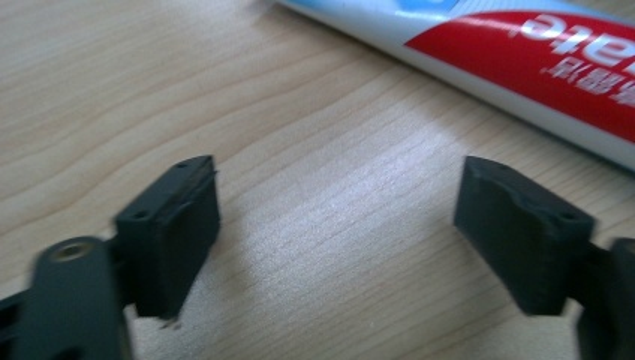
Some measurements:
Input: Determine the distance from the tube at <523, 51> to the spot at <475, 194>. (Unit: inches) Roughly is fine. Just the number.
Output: 2
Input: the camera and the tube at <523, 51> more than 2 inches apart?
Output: yes
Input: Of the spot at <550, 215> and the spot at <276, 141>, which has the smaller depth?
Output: spot at <550, 215>
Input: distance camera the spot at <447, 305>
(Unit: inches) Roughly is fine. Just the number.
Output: 4
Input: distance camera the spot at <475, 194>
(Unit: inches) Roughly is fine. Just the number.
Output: 3
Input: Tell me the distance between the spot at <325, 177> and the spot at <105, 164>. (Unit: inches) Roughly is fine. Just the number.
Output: 3
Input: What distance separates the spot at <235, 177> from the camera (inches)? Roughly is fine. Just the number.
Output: 5
